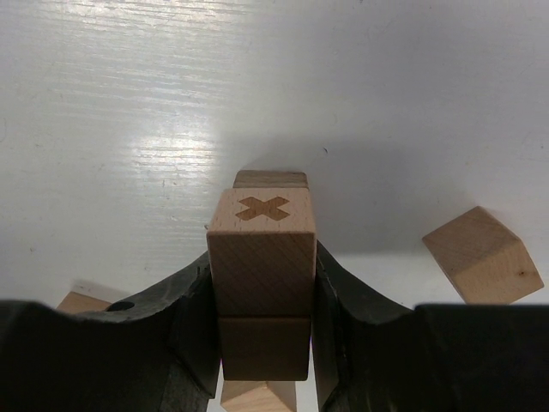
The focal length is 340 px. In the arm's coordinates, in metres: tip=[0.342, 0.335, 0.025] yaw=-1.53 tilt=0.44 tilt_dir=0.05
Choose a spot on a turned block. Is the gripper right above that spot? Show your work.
Turned block: pixel (241, 396)
Going straight down, the gripper lands at: (269, 245)
Gap right in the image: about -0.015 m
Gap up in the image: about -0.080 m
Image right, in the arm's axes = (cos(yaw), sin(yaw)) = (cos(-1.53), sin(-1.53)) = (0.041, -0.999)
Image up, in the arm's axes = (-sin(yaw), cos(yaw)) = (0.999, 0.041)
Move = gap right * image right + gap up * image up = -0.015 * (0.041, -0.999) + (-0.080) * (0.999, 0.041) = (-0.081, 0.012) m
New position = tip + move = (0.342, 0.335) + (-0.081, 0.012) = (0.261, 0.347) m
Length of the move = sqrt((-0.081)^2 + 0.012^2) = 0.082 m
Lined up (within 0.02 m)? 0.082 >= 0.02, so no
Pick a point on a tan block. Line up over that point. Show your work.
Tan block: pixel (483, 257)
Going straight down, the gripper lands at: (269, 245)
Gap right in the image: about 0.085 m
Gap up in the image: about 0.004 m
Image right, in the arm's axes = (cos(yaw), sin(yaw)) = (cos(-1.53), sin(-1.53)) = (0.041, -0.999)
Image up, in the arm's axes = (-sin(yaw), cos(yaw)) = (0.999, 0.041)
Move = gap right * image right + gap up * image up = 0.085 * (0.041, -0.999) + 0.004 * (0.999, 0.041) = (0.007, -0.085) m
New position = tip + move = (0.342, 0.335) + (0.007, -0.085) = (0.349, 0.250) m
Length of the move = sqrt(0.007^2 + (-0.085)^2) = 0.085 m
Lined up before the move (within 0.02 m)? 0.085 >= 0.02, so no
